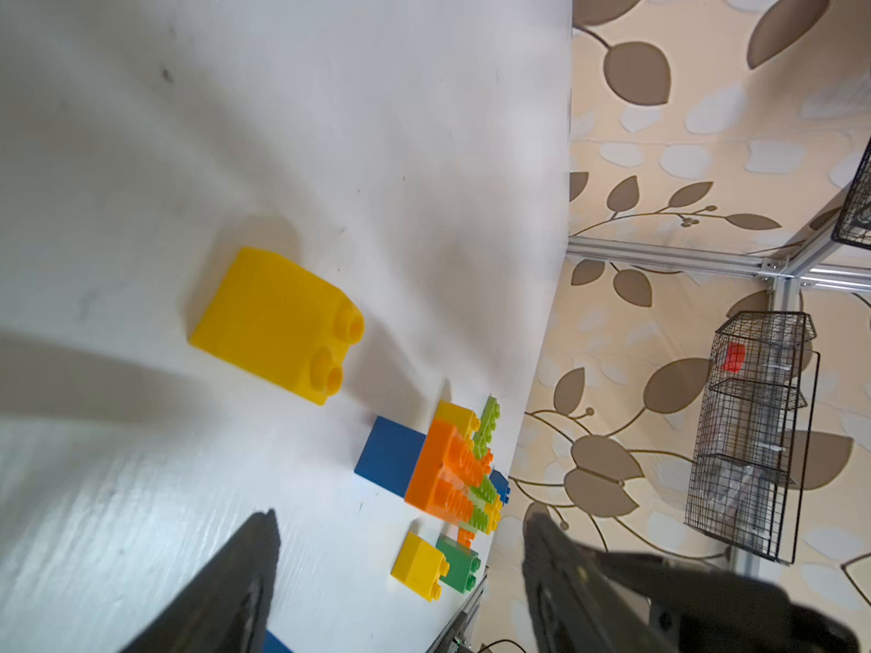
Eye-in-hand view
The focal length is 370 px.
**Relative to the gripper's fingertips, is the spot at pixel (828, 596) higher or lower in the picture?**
Lower

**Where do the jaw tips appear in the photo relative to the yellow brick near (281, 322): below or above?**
Below

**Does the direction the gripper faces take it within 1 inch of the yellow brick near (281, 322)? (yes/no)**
No

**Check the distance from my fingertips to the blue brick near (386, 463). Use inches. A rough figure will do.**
Approx. 4 inches

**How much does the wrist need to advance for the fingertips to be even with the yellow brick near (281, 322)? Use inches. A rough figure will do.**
Approx. 1 inch

